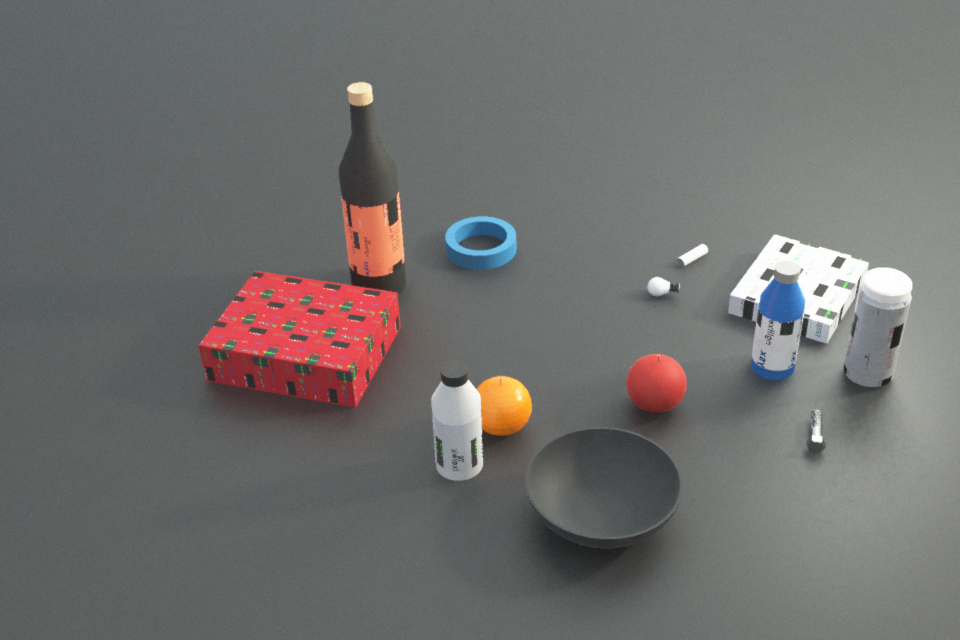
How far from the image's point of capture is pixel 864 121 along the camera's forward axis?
2.024 meters

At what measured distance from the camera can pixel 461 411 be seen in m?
1.326

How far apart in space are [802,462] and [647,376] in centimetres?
20.1

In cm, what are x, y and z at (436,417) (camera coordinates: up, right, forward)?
(-10.8, -4.8, 134.2)

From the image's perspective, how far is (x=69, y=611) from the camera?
1253 millimetres

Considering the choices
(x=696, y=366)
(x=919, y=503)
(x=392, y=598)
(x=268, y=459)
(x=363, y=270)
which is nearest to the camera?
(x=392, y=598)

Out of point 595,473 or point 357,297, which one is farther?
point 357,297

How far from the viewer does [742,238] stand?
1759mm

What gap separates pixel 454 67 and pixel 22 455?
1.122 meters

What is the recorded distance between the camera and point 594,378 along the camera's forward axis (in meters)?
1.521

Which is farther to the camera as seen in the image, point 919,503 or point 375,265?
point 375,265

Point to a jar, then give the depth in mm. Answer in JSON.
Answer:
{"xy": [877, 327], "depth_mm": 1431}

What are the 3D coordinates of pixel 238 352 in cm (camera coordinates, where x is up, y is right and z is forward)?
(-4.0, -29.6, 149.1)

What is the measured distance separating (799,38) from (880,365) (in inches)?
39.96

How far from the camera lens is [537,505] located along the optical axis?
4.314 ft

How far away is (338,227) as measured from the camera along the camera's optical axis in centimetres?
181.4

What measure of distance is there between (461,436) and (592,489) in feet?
0.525

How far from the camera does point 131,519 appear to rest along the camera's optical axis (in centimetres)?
135.3
